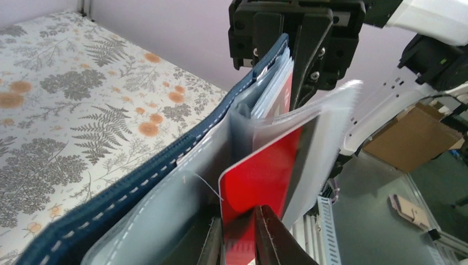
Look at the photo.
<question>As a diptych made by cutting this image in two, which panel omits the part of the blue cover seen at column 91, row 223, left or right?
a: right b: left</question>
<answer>a</answer>
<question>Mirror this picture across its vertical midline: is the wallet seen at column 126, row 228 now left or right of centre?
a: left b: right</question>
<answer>b</answer>
